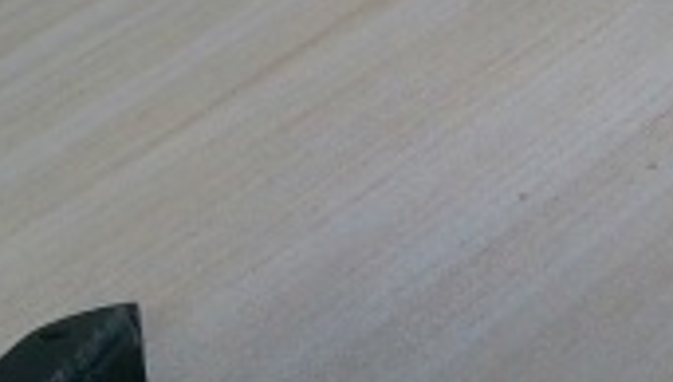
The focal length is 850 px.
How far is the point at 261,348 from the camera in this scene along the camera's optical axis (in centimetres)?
11.5

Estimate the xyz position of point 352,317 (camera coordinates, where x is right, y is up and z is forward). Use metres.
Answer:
(0.002, -0.017, 0.116)

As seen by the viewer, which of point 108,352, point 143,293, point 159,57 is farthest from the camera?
point 159,57

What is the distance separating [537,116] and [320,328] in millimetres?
47

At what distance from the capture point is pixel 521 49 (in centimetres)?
13.8

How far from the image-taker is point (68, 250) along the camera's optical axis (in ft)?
0.411

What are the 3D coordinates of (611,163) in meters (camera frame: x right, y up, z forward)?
(0.041, 0.004, 0.124)

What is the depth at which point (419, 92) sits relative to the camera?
134mm

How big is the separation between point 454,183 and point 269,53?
38 millimetres

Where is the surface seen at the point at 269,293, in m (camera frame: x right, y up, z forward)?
(-0.009, -0.014, 0.119)

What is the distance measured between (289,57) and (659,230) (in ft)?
0.208

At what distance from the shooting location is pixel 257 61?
0.140 m

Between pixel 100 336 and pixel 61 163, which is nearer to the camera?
pixel 100 336

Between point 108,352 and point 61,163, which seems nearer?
point 108,352

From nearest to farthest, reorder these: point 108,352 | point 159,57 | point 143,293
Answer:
1. point 108,352
2. point 143,293
3. point 159,57

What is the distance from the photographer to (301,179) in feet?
0.421

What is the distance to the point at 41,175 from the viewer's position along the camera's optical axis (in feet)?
0.430

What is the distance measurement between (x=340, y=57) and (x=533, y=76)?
0.101 feet

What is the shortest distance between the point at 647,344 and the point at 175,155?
0.241 feet

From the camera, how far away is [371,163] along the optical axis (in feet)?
0.418

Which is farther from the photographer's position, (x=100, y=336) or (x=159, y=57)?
(x=159, y=57)

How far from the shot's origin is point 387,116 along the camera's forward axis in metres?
0.132

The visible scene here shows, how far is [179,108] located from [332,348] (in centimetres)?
4.6
